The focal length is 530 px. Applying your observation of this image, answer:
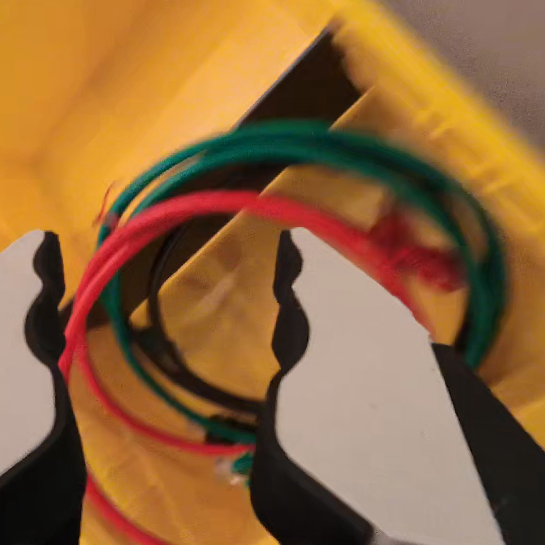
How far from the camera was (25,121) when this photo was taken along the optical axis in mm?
304

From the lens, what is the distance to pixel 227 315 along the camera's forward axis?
0.290 m

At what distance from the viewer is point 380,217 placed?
0.251 m

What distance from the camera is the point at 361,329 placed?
0.320 feet

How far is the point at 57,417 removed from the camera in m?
0.071

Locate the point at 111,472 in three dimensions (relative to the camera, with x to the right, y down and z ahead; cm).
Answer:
(-7.8, 9.5, 23.7)

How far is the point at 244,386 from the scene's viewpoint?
0.947ft

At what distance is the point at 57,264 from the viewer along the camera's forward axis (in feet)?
0.370

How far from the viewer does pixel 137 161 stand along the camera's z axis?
30.5cm

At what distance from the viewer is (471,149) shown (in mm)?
161
